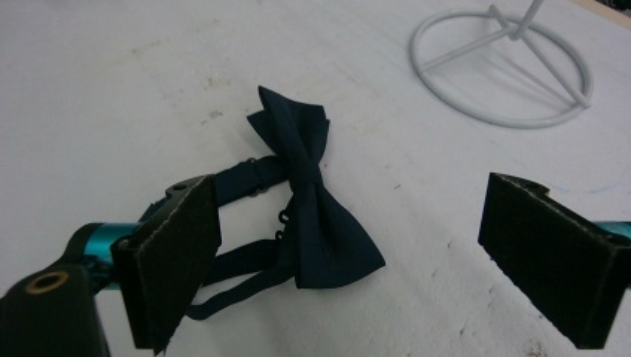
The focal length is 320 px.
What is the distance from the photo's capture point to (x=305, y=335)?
0.147 metres

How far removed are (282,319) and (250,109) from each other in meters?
0.136

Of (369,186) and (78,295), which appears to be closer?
(78,295)

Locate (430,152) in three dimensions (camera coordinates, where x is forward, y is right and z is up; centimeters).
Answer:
(20.6, 7.4, 1.6)

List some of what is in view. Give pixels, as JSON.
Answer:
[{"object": "bow tie", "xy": [311, 195]}]

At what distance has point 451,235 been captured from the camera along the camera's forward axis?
175 millimetres

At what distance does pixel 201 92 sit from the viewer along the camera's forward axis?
0.228 m

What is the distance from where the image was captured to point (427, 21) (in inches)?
10.85

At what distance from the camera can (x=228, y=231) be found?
173 mm

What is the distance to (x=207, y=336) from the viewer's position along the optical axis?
0.475ft

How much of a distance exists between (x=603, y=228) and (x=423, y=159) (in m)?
0.137

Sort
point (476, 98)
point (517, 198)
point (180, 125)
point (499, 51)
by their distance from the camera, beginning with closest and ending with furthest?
point (517, 198) → point (180, 125) → point (476, 98) → point (499, 51)

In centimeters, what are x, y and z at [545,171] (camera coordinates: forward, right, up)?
(20.0, 14.4, 0.4)

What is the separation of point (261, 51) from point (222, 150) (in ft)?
0.330

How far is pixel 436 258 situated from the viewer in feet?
0.553

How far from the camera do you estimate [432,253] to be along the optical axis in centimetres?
17.0

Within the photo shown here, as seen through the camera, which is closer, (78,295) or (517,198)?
(78,295)

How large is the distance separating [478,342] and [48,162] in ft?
0.834
